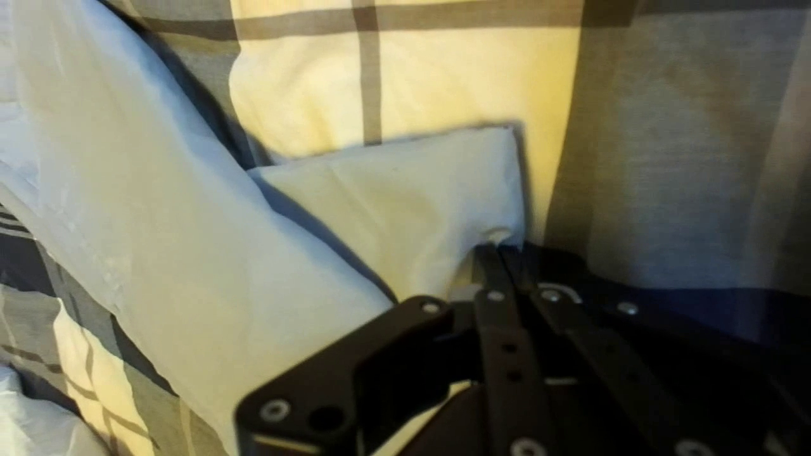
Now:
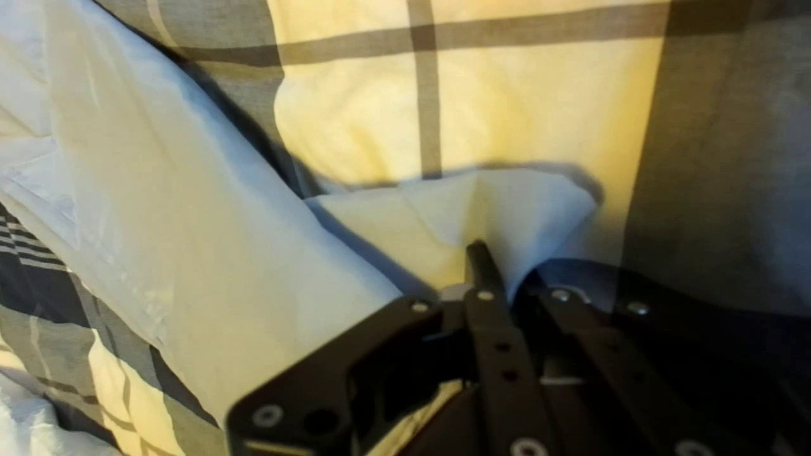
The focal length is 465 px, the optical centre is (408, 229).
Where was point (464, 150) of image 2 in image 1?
[402, 127]
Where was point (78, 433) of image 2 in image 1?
[41, 401]
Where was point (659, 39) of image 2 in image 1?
[576, 28]
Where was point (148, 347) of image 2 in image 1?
[109, 315]
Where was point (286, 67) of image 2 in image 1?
[242, 42]
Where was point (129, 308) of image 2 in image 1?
[88, 275]
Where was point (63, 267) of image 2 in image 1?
[28, 235]
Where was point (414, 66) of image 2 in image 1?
[358, 45]
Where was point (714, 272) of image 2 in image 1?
[617, 250]
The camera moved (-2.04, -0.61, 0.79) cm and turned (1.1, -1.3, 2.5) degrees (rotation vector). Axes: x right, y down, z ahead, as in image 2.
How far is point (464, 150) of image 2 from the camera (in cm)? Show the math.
Match in image 1: (402, 127)
Lens distortion: small
Without the rotation = (402, 127) rotated by (-1.1, 1.3, -2.5) degrees = (408, 136)
Parallax in x = 408 - 464 = -56 px
Pixels from centre = 408 - 408 = 0 px
Depth = (focal length * move right - pixels from centre * move ahead) / parallax = (465 * (-2.04) - 0 * 0.79) / (-56) = (-948.6 - 0) / (-56) = -948.6 / (-56) = 16.9 cm
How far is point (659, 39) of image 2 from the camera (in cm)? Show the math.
Match in image 1: (576, 28)
Lens distortion: small
Without the rotation = (576, 28) rotated by (-1.1, 1.3, -2.5) degrees = (578, 30)
Parallax in x = 578 - 659 = -81 px
Pixels from centre = 578 - 408 = 170 px
Depth = (focal length * move right - pixels from centre * move ahead) / parallax = (465 * (-2.04) - 170 * 0.79) / (-81) = (-948.6 - 134.3) / (-81) = -1082.9 / (-81) = 13.4 cm
